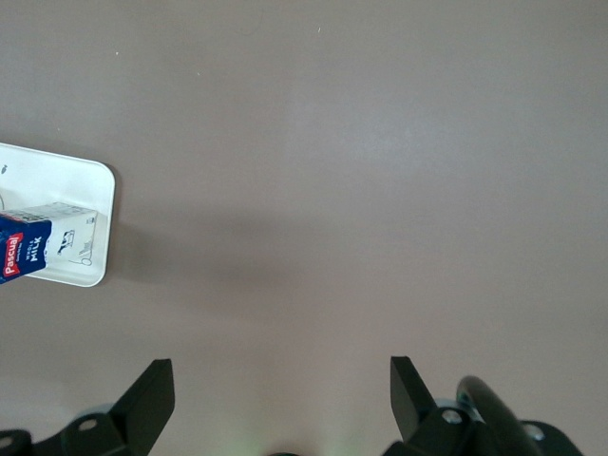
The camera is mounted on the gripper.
What's the camera's distance to point (x=533, y=33)? Answer in a sentence.
Answer:
The estimated depth of point (x=533, y=33) from the camera is 56.7cm.
What's the camera's distance to point (x=432, y=45)? Answer in a sentence.
Answer:
The estimated depth of point (x=432, y=45) from the camera is 57.4cm.
What's the camera's distance to point (x=165, y=176)? Answer in a sentence.
Answer:
The estimated depth of point (x=165, y=176) from the camera is 61.7cm.
What's the camera's distance to point (x=21, y=326)? Answer in a sentence.
Answer:
The estimated depth of point (x=21, y=326) from the camera is 66.6cm.
What's the camera's distance to point (x=199, y=237)? Answer in a sentence.
Answer:
The estimated depth of point (x=199, y=237) from the camera is 63.2cm.
